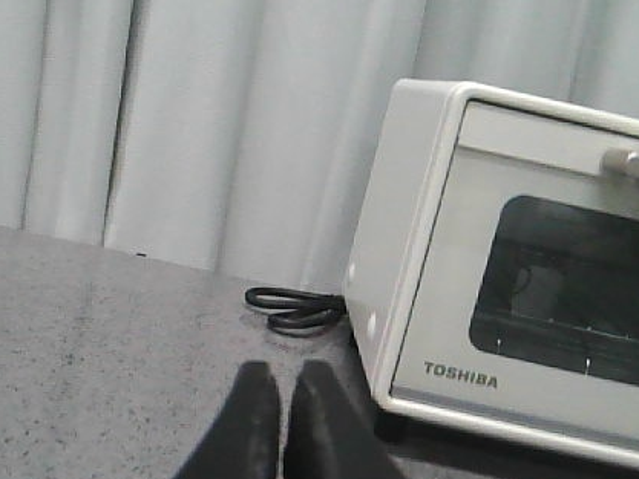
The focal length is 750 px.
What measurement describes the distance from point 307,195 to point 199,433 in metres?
0.329

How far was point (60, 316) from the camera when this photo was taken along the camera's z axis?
499 mm

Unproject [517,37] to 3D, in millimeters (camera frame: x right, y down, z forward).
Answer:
(175, -180, 672)

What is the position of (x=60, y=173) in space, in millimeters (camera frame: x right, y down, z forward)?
(-229, -58, 658)

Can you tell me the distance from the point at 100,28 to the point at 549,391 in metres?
0.459

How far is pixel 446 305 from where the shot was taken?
0.408 metres

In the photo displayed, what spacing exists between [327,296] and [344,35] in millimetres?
229

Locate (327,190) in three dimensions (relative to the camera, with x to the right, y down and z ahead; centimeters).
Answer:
(0.7, -4.4, 67.9)

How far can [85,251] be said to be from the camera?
0.647 metres

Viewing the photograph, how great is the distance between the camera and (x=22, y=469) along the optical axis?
0.327 meters

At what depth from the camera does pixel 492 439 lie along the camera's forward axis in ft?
1.445

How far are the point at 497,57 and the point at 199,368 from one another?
0.396m

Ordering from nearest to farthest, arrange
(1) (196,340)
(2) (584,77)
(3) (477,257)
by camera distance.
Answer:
(3) (477,257)
(1) (196,340)
(2) (584,77)

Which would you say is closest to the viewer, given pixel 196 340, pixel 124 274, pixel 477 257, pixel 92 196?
pixel 477 257

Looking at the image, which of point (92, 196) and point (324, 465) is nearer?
point (324, 465)

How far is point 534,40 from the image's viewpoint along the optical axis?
67.7 cm

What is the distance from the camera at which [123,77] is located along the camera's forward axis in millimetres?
654

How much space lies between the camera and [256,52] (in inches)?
26.11

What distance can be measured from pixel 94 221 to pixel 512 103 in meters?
0.417

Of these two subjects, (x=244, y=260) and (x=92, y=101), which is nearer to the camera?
(x=92, y=101)

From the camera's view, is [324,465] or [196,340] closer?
[324,465]

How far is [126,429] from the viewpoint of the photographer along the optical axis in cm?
37.9

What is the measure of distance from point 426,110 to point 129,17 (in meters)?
0.331
